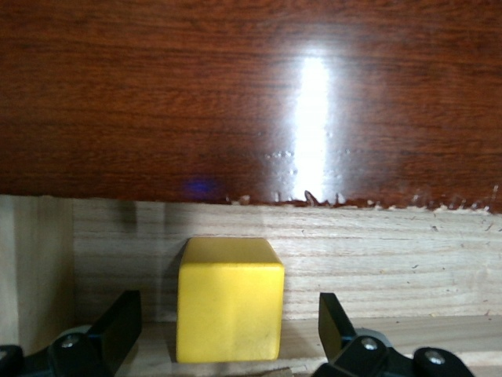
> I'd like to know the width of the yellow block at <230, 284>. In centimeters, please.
Maybe 4.9 centimeters.
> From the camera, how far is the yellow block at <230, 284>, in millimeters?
143 millimeters from the camera.
